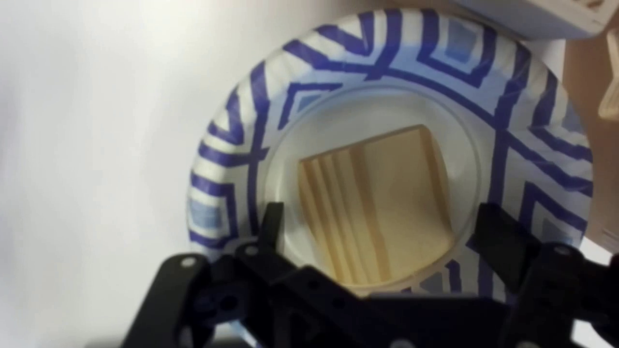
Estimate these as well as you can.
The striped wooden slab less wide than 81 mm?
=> yes
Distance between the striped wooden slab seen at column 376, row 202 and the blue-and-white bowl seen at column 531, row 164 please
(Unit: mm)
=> Close to 60 mm.
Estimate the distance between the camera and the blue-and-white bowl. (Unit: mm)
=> Close to 129 mm.
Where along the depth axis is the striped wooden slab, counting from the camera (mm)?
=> 154 mm from the camera.
